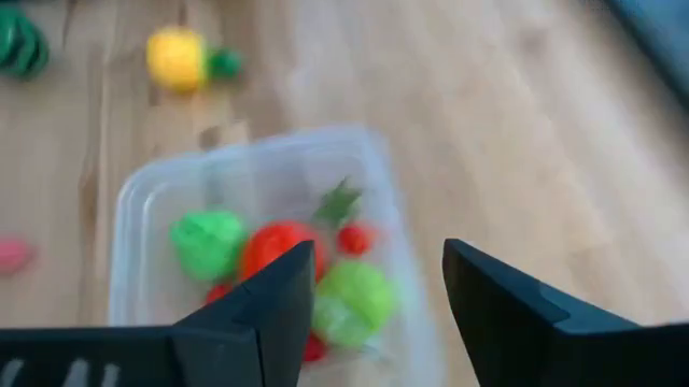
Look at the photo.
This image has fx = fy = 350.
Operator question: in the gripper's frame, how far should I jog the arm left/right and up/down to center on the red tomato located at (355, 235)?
left 6 millimeters and down 68 millimeters
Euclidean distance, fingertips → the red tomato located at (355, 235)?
approximately 157 millimeters
